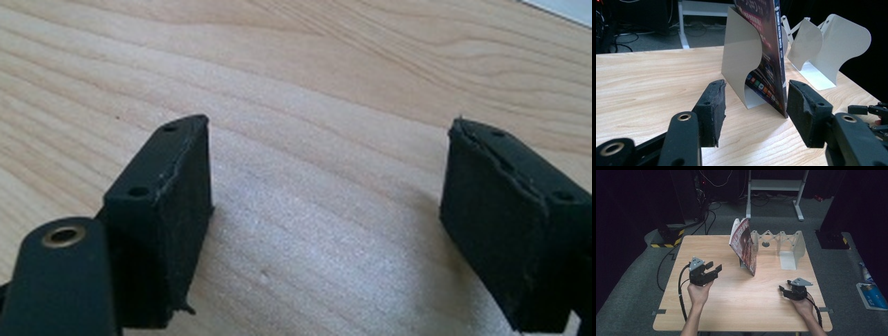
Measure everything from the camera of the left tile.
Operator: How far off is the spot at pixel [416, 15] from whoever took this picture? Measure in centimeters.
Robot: About 14.6cm from the camera.
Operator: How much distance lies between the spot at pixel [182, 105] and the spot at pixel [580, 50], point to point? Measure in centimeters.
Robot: 12.0cm
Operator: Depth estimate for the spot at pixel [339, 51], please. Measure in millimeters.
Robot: Depth: 136mm.
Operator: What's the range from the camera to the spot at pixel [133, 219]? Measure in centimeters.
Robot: The camera is 6.6cm from the spot at pixel [133, 219].
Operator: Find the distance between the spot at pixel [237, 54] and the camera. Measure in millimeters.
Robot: Somewhere near 135mm.
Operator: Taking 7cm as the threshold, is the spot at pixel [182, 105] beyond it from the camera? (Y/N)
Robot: Y
